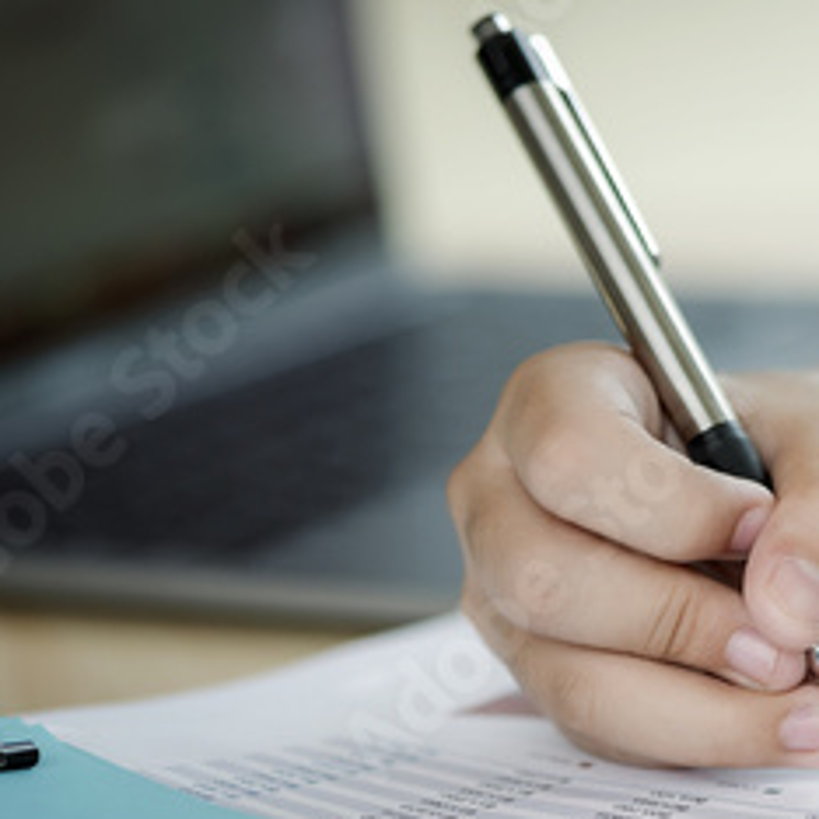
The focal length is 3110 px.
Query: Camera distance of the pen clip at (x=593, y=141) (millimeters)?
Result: 503 millimeters.
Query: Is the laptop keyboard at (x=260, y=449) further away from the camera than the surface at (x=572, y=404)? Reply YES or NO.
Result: YES.
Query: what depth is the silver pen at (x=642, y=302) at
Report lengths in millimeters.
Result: 502 millimeters.
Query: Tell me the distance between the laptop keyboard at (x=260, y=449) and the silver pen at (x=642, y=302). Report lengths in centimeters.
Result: 20.7 centimeters.
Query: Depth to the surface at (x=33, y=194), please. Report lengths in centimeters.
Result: 73.7 centimeters.
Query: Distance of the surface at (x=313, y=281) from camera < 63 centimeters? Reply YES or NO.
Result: NO.
